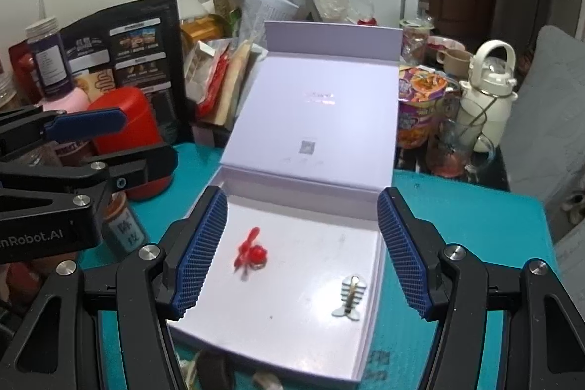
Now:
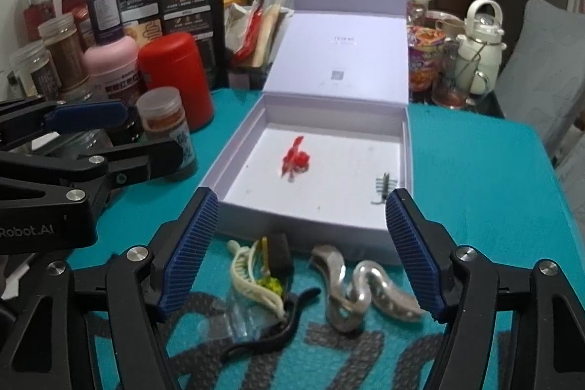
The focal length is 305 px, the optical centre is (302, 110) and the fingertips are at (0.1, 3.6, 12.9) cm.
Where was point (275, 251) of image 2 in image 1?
[212, 374]
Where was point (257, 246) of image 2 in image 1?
[196, 363]
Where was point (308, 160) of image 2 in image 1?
[265, 255]
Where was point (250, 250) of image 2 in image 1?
[189, 365]
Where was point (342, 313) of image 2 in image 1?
out of view
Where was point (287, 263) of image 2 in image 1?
[225, 387]
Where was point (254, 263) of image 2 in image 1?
[193, 378]
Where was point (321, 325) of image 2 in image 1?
out of view
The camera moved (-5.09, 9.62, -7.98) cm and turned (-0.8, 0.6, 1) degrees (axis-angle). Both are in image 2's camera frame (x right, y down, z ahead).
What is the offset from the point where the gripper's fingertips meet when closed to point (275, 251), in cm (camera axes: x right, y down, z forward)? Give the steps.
In image 1: (212, 374)
Lens distortion: too large to triangulate
Depth by eye ≈ 25.6 cm
Right of the camera ≈ -2.4 cm
Down from the camera ≈ 12.8 cm
Offset = (right, down, depth) − fingertips = (-2.4, 12.8, 25.6) − (0.1, 3.6, 12.9) = (-2.5, 9.2, 12.7) cm
Would closing now pinch that exact spot? no
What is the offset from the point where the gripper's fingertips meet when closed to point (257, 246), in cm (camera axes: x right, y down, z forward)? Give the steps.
In image 1: (196, 363)
Lens distortion: too large to triangulate
Depth by eye ≈ 28.7 cm
Right of the camera ≈ -4.6 cm
Down from the camera ≈ 13.9 cm
Offset = (right, down, depth) − fingertips = (-4.6, 13.9, 28.7) − (0.1, 3.6, 12.9) = (-4.7, 10.3, 15.8) cm
Would closing now pinch that exact spot? no
